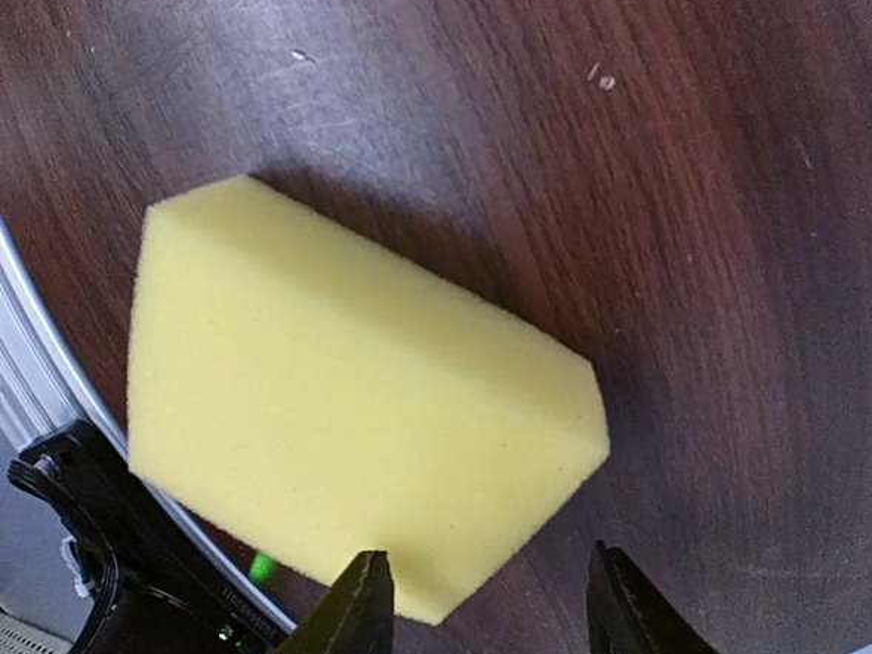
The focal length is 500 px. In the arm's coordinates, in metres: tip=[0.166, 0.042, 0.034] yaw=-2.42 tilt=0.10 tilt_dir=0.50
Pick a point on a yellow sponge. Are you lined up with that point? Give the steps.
Yellow sponge: pixel (330, 398)
Going straight down, the gripper lands at: (489, 573)
Error right in the picture ≈ -0.025 m
Error up in the picture ≈ 0.042 m
Picture right, in the arm's axes = (cos(yaw), sin(yaw)) = (cos(-2.42), sin(-2.42)) = (-0.751, -0.661)
Picture up, in the arm's axes = (-sin(yaw), cos(yaw)) = (0.661, -0.751)
Move = error right · picture right + error up · picture up = -0.025 · (-0.751, -0.661) + 0.042 · (0.661, -0.751) = (0.047, -0.015) m
Goal = tip + move = (0.166, 0.042) + (0.047, -0.015) = (0.213, 0.027) m
Distance to move = √(0.047² + (-0.015)²) = 0.049 m
Lined up (within 0.02 m)? 0.049 ≥ 0.02, so no
